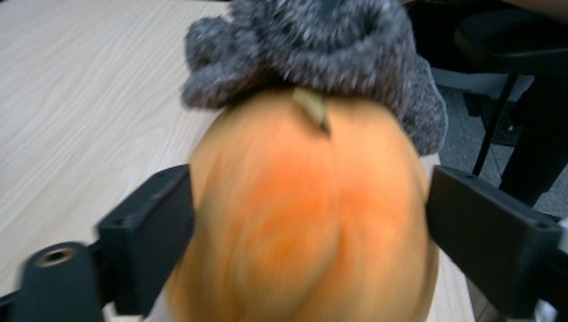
From the camera's viewpoint, the farther of the orange pumpkin at 300,222 and the spot at pixel 127,23 is the spot at pixel 127,23.
The depth of the spot at pixel 378,260 is 0.08m.
The camera sees the spot at pixel 507,228 at a depth of 0.07m.
The range from the camera to the spot at pixel 64,50 is 0.34m.
From the spot at pixel 127,23 to the spot at pixel 378,260 it is 0.45m.
The spot at pixel 504,201 is at a depth of 0.07m.
The spot at pixel 507,228 lies at a distance from the orange pumpkin at 300,222 of about 0.05m.
